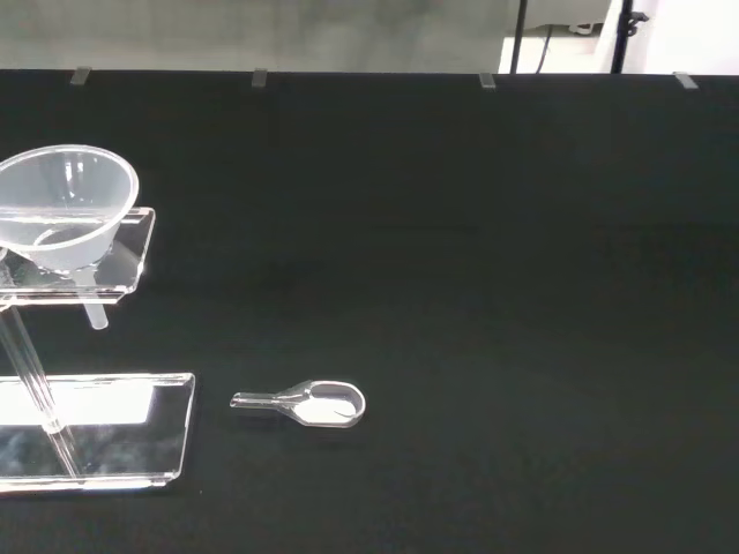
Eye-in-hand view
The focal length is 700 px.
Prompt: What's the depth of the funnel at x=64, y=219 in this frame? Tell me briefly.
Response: 42.1cm, roughly.

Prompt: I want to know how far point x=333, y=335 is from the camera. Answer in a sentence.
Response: It's about 62.4cm away.

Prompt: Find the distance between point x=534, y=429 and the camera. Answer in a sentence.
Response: It's about 56.2cm away.

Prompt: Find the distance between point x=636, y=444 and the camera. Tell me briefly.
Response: Close to 55.7cm.

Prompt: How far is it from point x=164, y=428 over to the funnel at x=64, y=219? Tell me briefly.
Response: Around 19.5cm, point to point.

